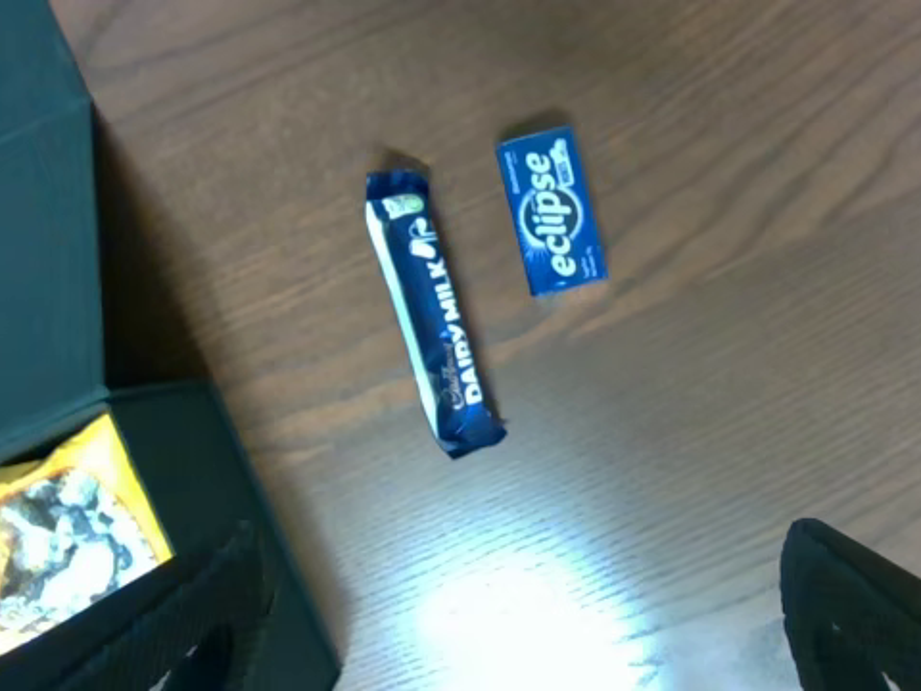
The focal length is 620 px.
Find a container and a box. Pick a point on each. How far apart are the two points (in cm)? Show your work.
Container: pixel (2, 231), depth: about 31.4 cm
Box: pixel (551, 212), depth: about 30.3 cm
Difference in the image plane: about 27.9 cm
Depth difference = 31.4 - 30.3 = 1.1 cm
Total distance = sqrt(difference in the image plane^2 + depth difference^2) = sqrt(27.9^2 + 1.1^2) = 27.9 cm
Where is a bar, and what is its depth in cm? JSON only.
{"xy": [436, 317], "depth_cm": 30.5}
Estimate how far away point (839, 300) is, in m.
0.319
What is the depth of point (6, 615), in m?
0.276
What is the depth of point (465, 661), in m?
0.339
